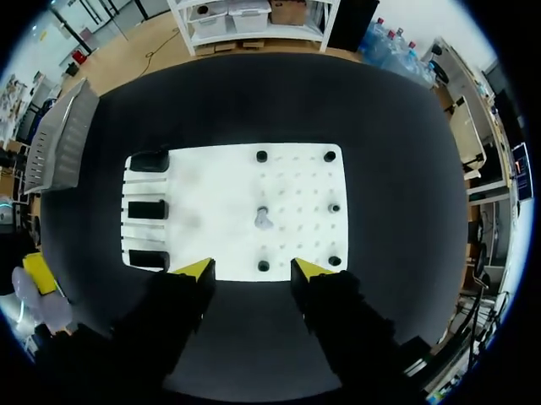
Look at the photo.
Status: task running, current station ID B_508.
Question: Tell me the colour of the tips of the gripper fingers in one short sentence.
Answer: The fingertips are yellow.

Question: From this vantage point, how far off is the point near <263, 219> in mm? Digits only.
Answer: 163

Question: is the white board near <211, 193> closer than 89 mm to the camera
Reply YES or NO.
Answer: NO.

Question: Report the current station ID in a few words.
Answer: Station ID B_508.

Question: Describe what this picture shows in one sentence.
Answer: A wide-angle view looks down past two yellow-tipped gripper fingers at a flat board with rows of small pegs or holes on a dark table, with shelves and workbenches around it.

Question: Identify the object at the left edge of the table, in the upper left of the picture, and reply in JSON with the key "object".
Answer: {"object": "grey plastic bin"}

